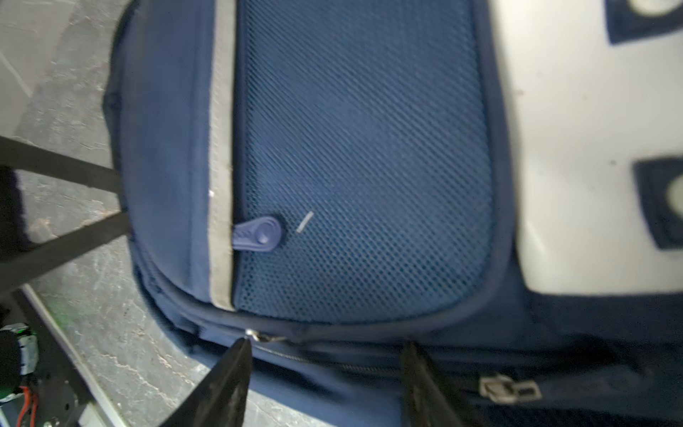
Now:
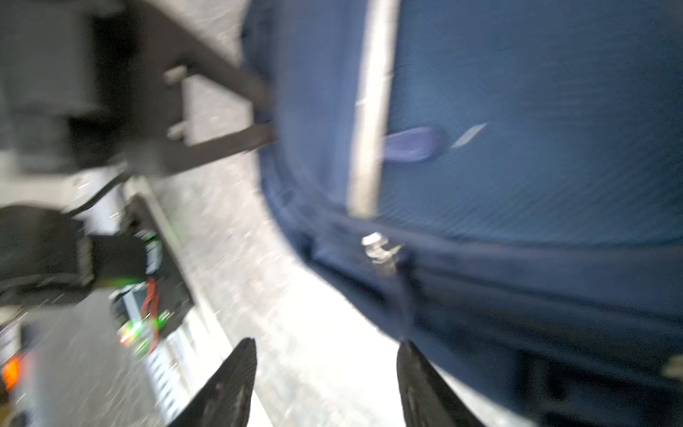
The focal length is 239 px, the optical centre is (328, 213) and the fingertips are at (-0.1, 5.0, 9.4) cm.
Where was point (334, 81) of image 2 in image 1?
[185, 172]
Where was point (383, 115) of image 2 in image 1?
[230, 206]
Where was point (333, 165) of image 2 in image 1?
[193, 258]
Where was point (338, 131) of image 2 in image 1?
[193, 222]
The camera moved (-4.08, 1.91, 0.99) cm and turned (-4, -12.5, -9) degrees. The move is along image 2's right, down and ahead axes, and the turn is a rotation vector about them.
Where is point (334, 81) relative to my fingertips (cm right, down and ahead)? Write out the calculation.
In image 1: (185, 172)
Lens distortion: small
Corrected for the turn = (185, 172) rotated by (4, 12.5, 9) degrees = (255, 143)
Parallax in x = 255 − 334 = -79 px
Pixels from centre = 255 − 328 = -73 px
Depth = (focal length × move right − pixels from centre × move ahead) / parallax = (239 × (-4.08) − (-73) × 0.99) / (-79) = (-975.12 − (-72.27)) / (-79) = -902.85 / (-79) = 11.4 cm
Right of the camera ≈ 0.3 cm
Down from the camera ≈ -5.9 cm
Offset = (right, down, depth) − fingertips = (0.3, -5.9, 11.4) − (-0.1, 5.0, 9.4) = (0.4, -10.9, 2.0) cm
If I closed now, would that point be between the fingertips? no
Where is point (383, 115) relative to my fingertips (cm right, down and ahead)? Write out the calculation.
In image 1: (230, 206)
Lens distortion: small
Corrected for the turn = (230, 206) rotated by (4, 12.5, 9) degrees = (290, 180)
Parallax in x = 290 − 383 = -93 px
Pixels from centre = 290 − 328 = -38 px
Depth = (focal length × move right − pixels from centre × move ahead) / parallax = (239 × (-4.08) − (-38) × 0.99) / (-93) = (-975.12 − (-37.62)) / (-93) = -937.5 / (-93) = 10.1 cm
Right of the camera ≈ 2.3 cm
Down from the camera ≈ -3.9 cm
Offset = (right, down, depth) − fingertips = (2.3, -3.9, 10.1) − (-0.1, 5.0, 9.4) = (2.4, -8.9, 0.7) cm
If I closed now, would that point be between the fingertips? no
